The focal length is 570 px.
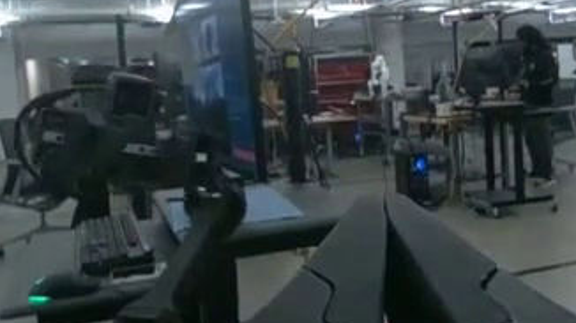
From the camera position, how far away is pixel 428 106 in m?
5.453

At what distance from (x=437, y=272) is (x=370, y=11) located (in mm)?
5431

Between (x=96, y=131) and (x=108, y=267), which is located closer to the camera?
(x=96, y=131)

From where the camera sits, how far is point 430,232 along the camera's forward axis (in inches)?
3.41

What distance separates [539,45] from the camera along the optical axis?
4.646 meters

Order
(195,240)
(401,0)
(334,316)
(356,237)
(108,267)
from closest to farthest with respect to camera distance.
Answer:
(334,316)
(356,237)
(195,240)
(108,267)
(401,0)

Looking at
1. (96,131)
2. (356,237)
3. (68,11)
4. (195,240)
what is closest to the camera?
(356,237)

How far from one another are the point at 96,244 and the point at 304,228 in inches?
18.53

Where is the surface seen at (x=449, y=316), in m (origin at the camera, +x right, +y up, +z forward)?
(0.018, -0.018, 0.065)

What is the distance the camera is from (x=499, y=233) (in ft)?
13.846

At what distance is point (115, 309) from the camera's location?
3.502 ft

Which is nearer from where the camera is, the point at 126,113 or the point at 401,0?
the point at 126,113

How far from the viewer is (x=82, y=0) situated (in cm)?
462.8

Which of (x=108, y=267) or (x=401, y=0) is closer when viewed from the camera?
(x=108, y=267)

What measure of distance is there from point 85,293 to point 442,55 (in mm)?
4942

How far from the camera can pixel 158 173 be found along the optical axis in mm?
606

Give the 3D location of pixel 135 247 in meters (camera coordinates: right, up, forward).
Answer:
(-0.318, -0.180, 1.246)

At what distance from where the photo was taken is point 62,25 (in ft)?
15.304

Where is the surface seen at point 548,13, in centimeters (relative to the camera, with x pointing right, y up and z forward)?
(263.3, 149.4, 551.7)

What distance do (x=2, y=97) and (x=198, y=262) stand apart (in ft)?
14.701

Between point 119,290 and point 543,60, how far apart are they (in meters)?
4.505

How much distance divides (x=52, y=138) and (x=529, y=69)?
15.669 ft

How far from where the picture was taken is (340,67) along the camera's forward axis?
5456mm
